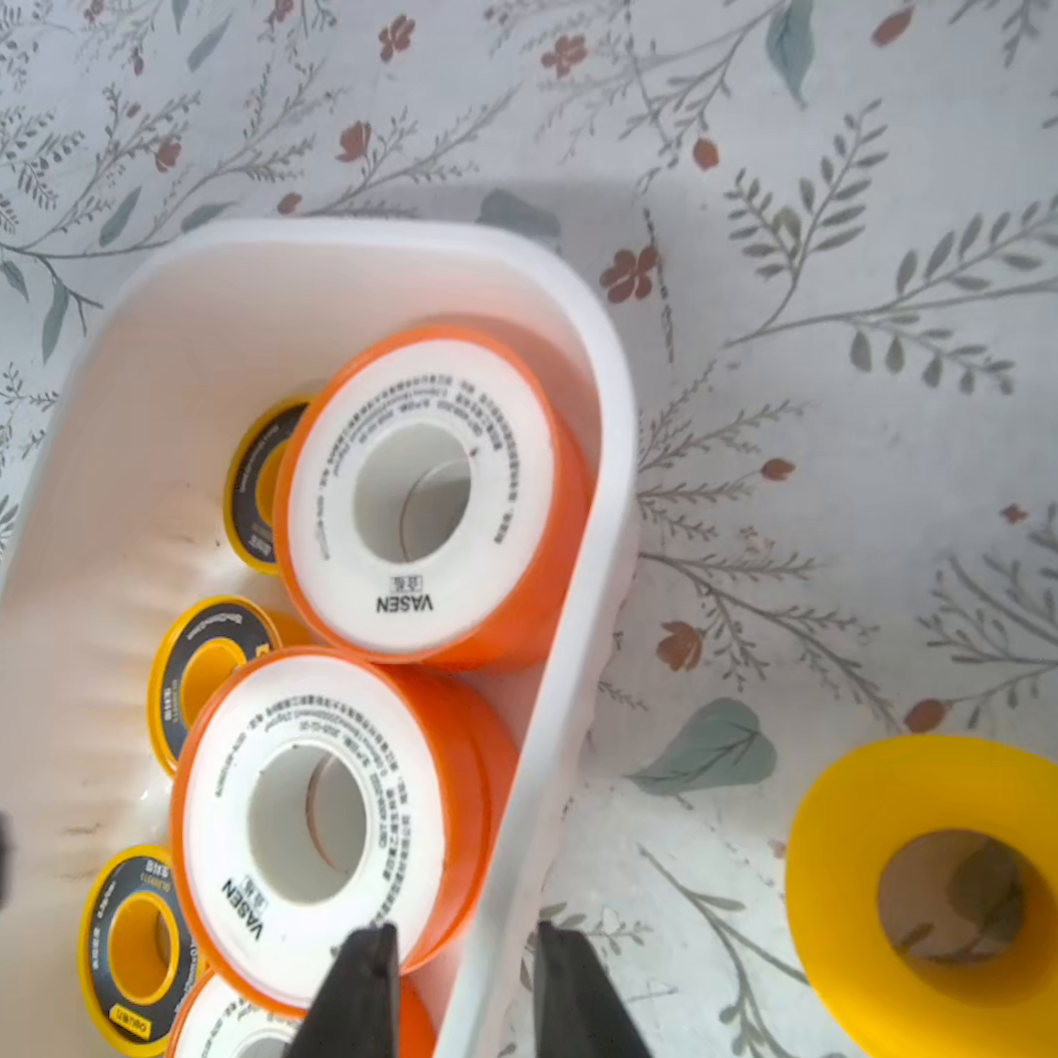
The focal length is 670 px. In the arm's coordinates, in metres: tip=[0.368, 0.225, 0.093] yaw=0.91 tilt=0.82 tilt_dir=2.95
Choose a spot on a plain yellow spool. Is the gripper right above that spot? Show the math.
Plain yellow spool: pixel (864, 884)
Where the gripper would land: (517, 941)
Gap right in the image ≈ 0.054 m
Gap up in the image ≈ 0.008 m
Image right, in the arm's axes = (cos(yaw), sin(yaw)) = (cos(0.91), sin(0.91)) = (0.614, 0.790)
Image up, in the arm's axes = (-sin(yaw), cos(yaw)) = (-0.790, 0.614)
Move = gap right × image right + gap up × image up = 0.054 × (0.614, 0.790) + 0.008 × (-0.790, 0.614) = (0.027, 0.048) m
Target = tip + move = (0.368, 0.225) + (0.027, 0.048) = (0.395, 0.273) m
Length of the move = √(0.027² + 0.048²) = 0.055 m
Lined up (within 0.02 m)? 0.055 ≥ 0.02, so no
